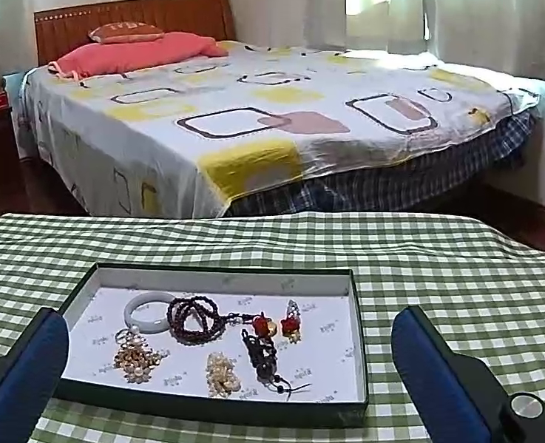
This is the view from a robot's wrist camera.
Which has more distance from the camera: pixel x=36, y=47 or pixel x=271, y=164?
Pixel x=36, y=47.
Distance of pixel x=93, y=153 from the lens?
4.2 feet.
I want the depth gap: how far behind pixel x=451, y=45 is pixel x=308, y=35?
2.1 feet.
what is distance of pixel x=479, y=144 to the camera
4.5 feet.
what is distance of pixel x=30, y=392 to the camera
0.3 feet.
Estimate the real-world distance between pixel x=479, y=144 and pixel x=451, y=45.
2.0 feet.
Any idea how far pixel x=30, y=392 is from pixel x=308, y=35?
8.3 feet.
